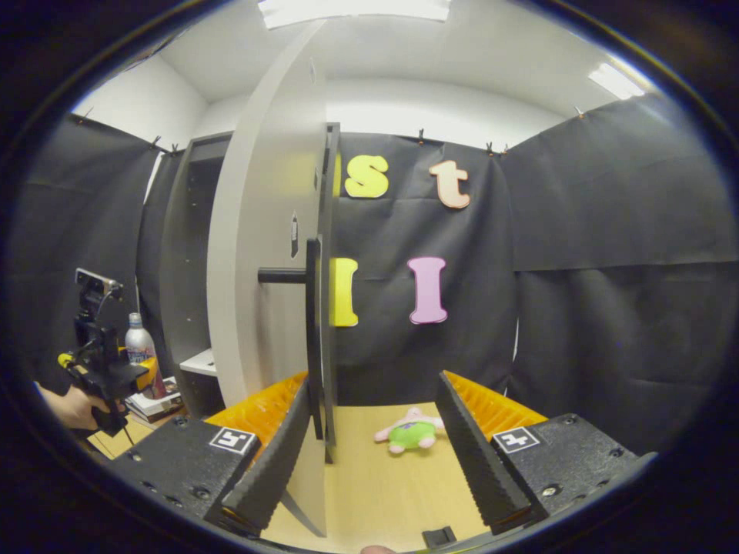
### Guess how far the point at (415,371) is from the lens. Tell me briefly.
95.5 cm, roughly.

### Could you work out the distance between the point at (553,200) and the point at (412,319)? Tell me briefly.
Looks like 88.9 cm.

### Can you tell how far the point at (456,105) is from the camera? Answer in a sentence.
It's 108.5 cm away.

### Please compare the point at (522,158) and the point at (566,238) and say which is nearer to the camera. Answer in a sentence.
That would be the point at (566,238).

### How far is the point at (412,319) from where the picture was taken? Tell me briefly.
About 96.0 cm.

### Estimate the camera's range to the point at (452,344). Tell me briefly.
Depth: 98.9 cm.

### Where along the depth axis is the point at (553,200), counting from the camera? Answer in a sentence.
I'd estimate 83.1 cm.

